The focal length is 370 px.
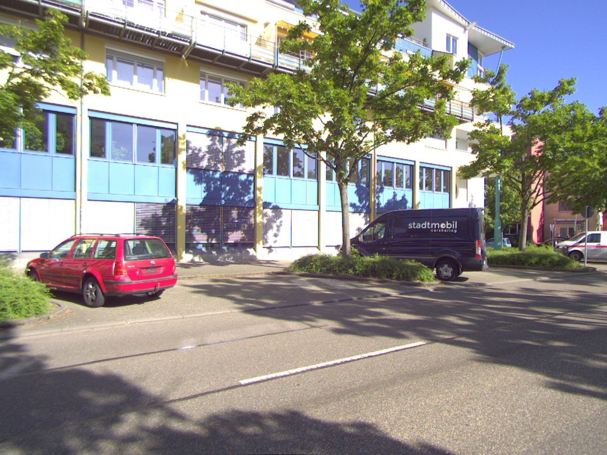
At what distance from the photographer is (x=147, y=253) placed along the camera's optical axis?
790 cm

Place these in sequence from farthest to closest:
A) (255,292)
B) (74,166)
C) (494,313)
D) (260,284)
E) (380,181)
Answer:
(380,181) > (74,166) > (260,284) > (255,292) > (494,313)

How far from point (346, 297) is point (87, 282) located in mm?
5862

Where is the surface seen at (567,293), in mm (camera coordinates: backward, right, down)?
(-10455, 7086, 1706)

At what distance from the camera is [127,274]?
7328mm

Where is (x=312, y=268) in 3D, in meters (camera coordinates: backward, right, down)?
(-13.50, 0.30, 1.41)

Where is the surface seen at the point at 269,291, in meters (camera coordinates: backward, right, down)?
(-9.72, -0.88, 1.60)

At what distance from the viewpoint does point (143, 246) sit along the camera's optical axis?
8715mm

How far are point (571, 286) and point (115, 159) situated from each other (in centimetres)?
1706

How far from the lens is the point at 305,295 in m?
9.19

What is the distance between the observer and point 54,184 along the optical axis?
13986 mm

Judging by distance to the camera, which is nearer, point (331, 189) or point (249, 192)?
point (249, 192)

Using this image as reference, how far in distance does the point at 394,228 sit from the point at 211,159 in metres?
9.08

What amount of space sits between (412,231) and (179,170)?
10.3 m

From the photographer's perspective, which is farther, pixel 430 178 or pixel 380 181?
pixel 430 178

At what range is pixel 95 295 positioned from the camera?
738 centimetres

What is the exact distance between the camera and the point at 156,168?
53.0 feet

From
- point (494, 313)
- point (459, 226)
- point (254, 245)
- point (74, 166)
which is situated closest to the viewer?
point (494, 313)

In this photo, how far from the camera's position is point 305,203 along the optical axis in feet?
67.8

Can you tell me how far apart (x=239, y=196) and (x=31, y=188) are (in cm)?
864

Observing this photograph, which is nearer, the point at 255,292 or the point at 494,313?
the point at 494,313

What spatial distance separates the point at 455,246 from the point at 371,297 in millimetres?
5168

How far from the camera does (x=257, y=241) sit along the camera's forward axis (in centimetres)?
1885
